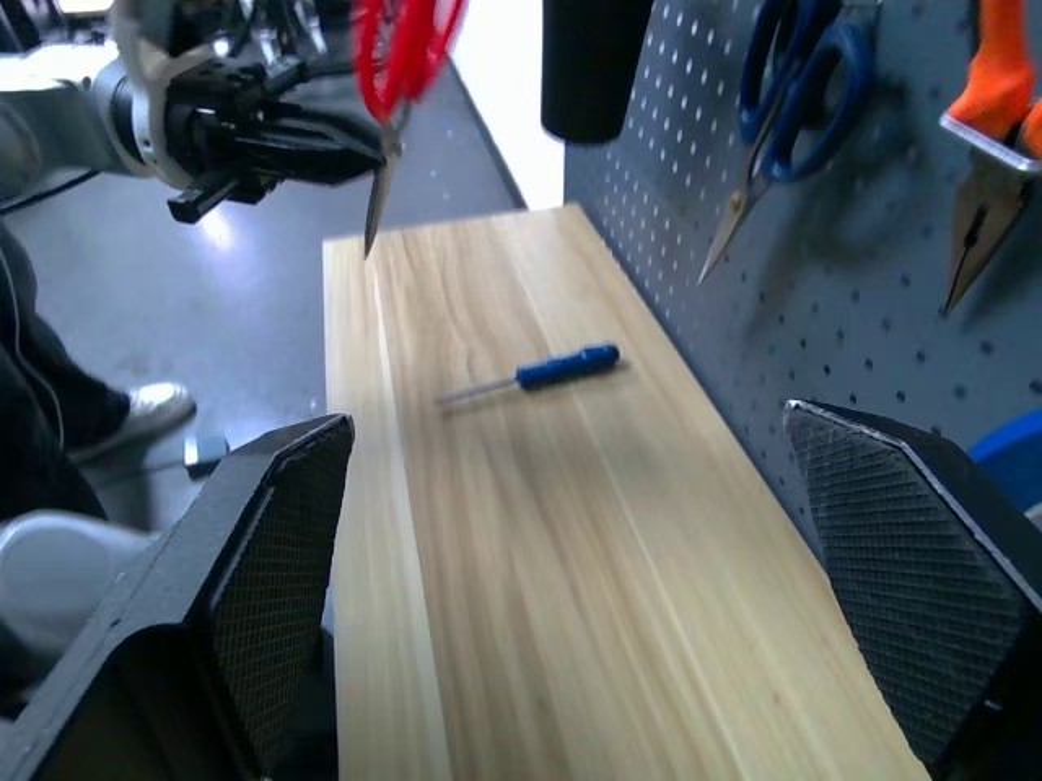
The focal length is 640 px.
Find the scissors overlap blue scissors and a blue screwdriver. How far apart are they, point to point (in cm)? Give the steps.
Scissors overlap blue scissors: at (816, 44), depth ~ 27.7 cm
Blue screwdriver: at (595, 358), depth ~ 52.4 cm
Difference across the image ~ 14.2 cm
Depth difference = 52.4 - 27.7 = 24.7 cm
Distance = sqrt(difference across the image**2 + depth difference**2) = sqrt(14.2**2 + 24.7**2) = 28.5 cm
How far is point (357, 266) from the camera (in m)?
0.688
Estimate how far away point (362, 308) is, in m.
0.612
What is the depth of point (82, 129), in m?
0.332
